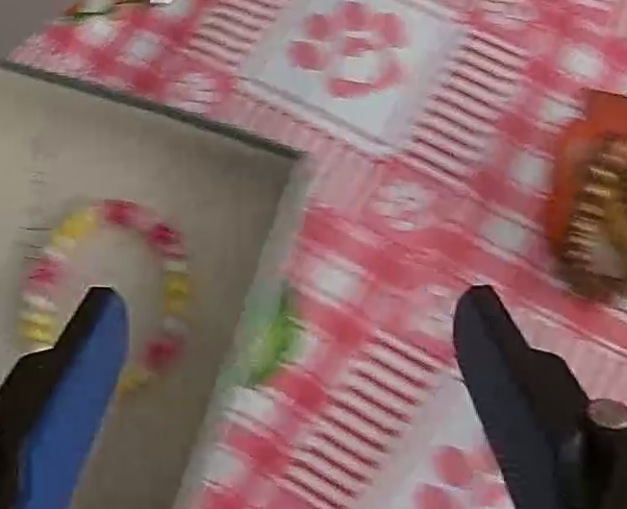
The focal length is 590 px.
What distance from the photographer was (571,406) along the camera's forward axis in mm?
83

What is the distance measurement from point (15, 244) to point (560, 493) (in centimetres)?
21.3

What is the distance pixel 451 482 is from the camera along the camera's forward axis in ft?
0.621

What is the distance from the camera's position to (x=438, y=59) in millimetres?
220

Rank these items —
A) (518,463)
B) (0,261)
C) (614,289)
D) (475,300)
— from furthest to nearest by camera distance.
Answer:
(0,261)
(614,289)
(475,300)
(518,463)

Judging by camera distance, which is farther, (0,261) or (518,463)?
(0,261)

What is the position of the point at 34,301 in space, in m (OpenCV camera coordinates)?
(-0.104, 0.021, 0.206)

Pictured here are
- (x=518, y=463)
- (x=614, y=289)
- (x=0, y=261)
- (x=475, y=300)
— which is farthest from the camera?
(x=0, y=261)

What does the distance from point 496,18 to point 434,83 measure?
41mm

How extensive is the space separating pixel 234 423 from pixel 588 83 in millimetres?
185

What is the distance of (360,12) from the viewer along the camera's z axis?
9.00 inches

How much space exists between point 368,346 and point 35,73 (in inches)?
6.30

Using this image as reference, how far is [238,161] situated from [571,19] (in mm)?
149

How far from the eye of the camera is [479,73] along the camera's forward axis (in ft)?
0.710

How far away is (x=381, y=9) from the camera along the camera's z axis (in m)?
0.228

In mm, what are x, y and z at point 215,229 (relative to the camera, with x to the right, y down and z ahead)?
(-35, -9, 209)

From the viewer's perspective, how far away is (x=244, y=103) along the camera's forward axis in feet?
0.749

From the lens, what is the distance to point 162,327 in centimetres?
20.5

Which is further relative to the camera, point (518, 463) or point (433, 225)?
point (433, 225)

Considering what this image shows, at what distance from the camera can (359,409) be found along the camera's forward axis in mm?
199

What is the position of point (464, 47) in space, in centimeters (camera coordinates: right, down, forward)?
(6.1, -8.0, 21.9)

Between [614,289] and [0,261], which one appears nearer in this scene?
[614,289]

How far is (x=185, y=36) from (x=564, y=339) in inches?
7.75
